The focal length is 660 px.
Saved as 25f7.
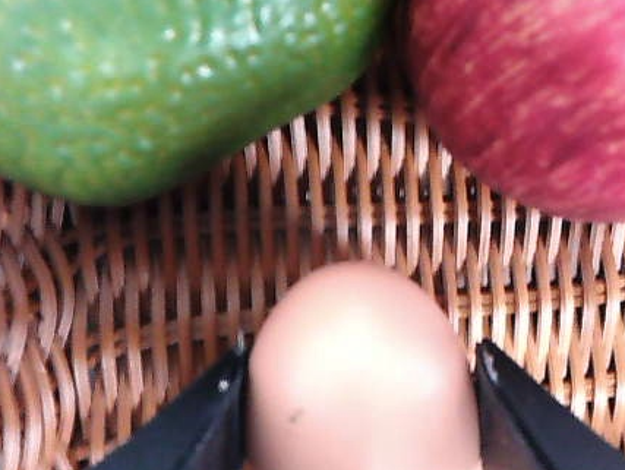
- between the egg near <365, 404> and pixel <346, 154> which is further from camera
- pixel <346, 154>
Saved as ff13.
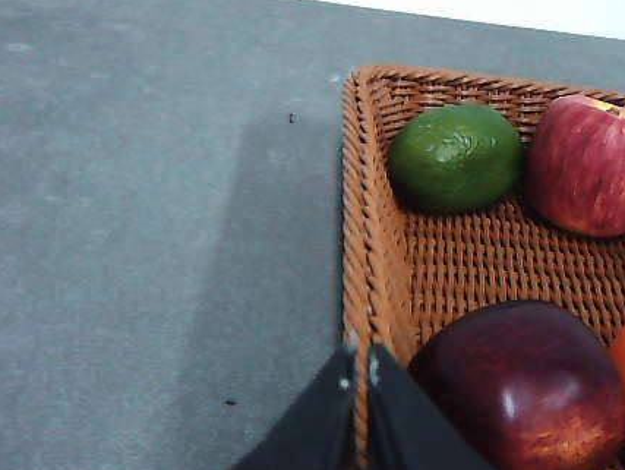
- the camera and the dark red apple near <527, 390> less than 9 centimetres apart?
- no
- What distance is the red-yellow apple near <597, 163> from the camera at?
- roughly 31.8 centimetres
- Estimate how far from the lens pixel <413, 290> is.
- roughly 30.8 centimetres
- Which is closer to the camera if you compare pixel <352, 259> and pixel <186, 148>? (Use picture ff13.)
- pixel <352, 259>
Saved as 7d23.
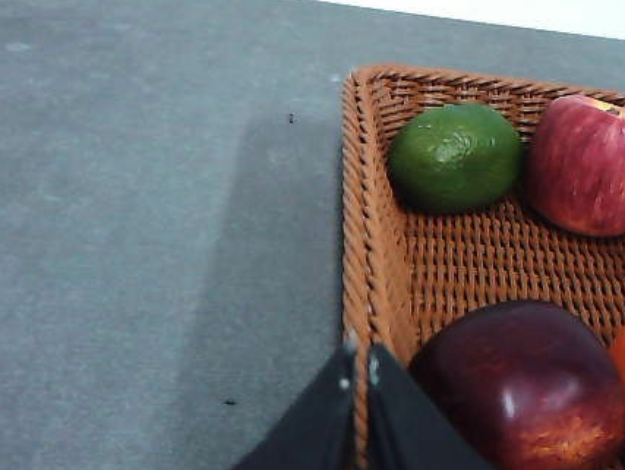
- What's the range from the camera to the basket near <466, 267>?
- roughly 32.7 centimetres
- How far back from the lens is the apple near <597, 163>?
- roughly 31.8 centimetres
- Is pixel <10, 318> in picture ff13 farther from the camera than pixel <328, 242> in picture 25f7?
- yes
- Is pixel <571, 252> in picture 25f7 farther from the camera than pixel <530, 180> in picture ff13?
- no
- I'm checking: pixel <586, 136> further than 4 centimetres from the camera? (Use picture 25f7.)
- yes
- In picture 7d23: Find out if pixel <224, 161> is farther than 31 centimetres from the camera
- yes
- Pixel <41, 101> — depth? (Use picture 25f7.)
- roughly 9.1 centimetres
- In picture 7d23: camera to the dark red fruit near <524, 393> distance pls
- roughly 19.0 centimetres
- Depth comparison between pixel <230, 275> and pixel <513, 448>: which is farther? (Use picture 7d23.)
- pixel <230, 275>
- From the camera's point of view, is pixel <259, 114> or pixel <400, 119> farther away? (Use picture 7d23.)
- pixel <259, 114>
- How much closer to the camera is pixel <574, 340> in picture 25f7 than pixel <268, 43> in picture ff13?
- 43.5 centimetres
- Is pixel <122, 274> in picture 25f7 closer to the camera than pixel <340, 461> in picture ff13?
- no
